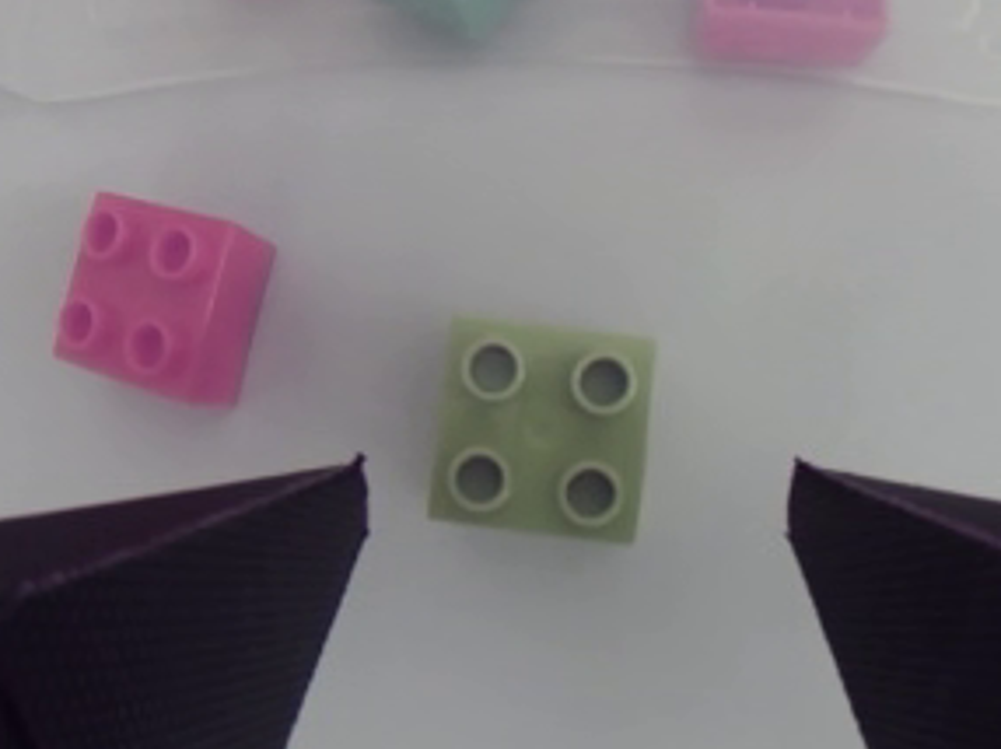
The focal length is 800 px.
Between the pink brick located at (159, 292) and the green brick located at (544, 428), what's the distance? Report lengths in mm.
The distance is about 68 millimeters.

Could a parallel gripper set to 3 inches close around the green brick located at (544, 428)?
Yes.

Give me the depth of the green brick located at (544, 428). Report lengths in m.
It's about 0.114 meters away.

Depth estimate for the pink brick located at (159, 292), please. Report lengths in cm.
11.9 centimeters from the camera.

